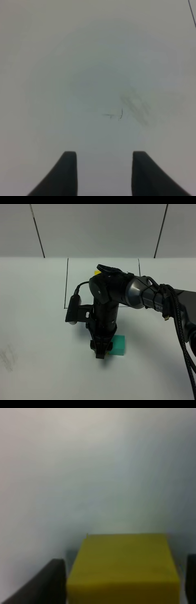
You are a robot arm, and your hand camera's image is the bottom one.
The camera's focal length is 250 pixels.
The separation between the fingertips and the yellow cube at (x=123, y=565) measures 2.0 centimetres.
